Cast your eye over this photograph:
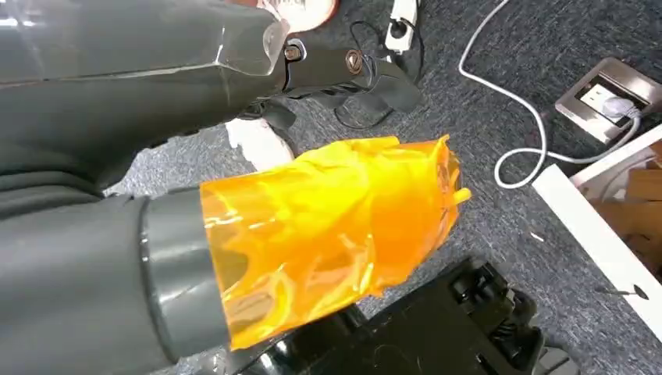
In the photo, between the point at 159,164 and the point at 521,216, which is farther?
the point at 159,164

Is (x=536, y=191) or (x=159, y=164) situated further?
(x=159, y=164)

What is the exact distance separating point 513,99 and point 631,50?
0.637 ft

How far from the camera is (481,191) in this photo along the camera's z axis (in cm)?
64.1

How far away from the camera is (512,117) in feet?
2.087

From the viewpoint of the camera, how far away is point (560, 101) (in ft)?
1.967

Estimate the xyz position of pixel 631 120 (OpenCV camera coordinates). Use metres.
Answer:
(0.487, -0.113, 0.546)

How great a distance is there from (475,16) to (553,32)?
151 millimetres

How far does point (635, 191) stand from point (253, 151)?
0.777 metres

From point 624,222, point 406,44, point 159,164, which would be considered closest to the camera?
point 624,222

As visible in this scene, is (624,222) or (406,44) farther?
(406,44)

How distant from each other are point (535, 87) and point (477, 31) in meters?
0.169

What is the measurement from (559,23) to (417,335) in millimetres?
695

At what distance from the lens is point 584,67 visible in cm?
59.5

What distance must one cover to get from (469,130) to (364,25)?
36.3cm

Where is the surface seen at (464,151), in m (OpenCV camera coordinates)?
(0.255, -0.074, 0.664)

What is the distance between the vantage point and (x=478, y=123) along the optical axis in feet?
2.166

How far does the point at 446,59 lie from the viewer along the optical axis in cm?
70.4

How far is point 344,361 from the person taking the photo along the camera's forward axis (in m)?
0.167

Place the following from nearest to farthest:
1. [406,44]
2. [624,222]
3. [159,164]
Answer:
[624,222] < [406,44] < [159,164]

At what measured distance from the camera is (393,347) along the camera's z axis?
183 millimetres

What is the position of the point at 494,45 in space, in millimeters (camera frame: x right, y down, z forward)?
(318, -289, 668)

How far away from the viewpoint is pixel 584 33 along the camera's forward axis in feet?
1.980
